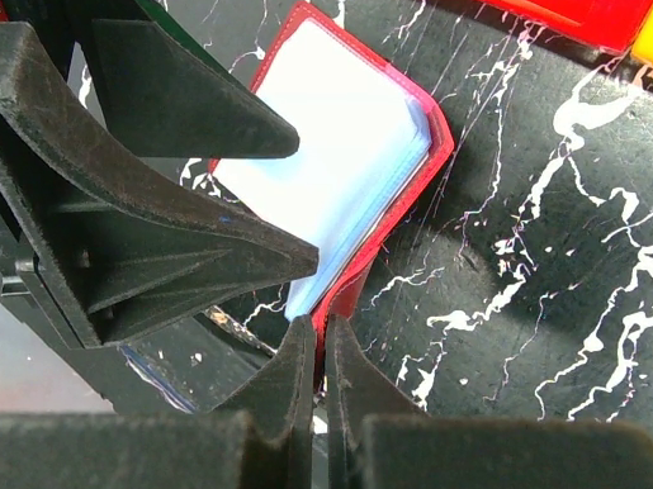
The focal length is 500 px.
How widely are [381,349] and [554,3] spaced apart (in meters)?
0.167

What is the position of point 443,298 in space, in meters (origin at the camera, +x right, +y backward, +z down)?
(0.055, -0.234, 0.025)

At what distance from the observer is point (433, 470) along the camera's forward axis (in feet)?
0.100

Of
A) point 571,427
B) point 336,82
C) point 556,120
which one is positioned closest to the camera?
point 571,427

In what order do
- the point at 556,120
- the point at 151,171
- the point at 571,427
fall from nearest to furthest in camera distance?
the point at 571,427
the point at 151,171
the point at 556,120

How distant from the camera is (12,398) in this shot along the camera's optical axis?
18.13 inches

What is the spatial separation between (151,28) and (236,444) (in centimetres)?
16.8

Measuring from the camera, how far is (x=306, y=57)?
233mm

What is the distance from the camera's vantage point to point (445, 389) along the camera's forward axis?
240 millimetres

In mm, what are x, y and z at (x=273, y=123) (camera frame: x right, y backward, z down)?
(-22, -207, -50)

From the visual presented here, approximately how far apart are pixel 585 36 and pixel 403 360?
0.160 metres

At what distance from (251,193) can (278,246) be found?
9.3 centimetres

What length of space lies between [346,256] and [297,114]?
86 millimetres

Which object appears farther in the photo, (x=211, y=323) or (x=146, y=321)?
(x=211, y=323)

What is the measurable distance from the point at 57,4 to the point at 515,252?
0.190 metres

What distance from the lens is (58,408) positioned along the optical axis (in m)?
0.421

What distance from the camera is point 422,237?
234 millimetres

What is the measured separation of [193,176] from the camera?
0.300 m

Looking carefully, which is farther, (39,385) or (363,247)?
(39,385)

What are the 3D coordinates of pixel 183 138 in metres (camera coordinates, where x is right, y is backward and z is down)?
(-0.059, -0.206, -0.044)

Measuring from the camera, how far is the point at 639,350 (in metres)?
0.195

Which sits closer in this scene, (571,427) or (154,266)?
(571,427)

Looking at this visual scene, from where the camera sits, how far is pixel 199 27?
28.1 centimetres
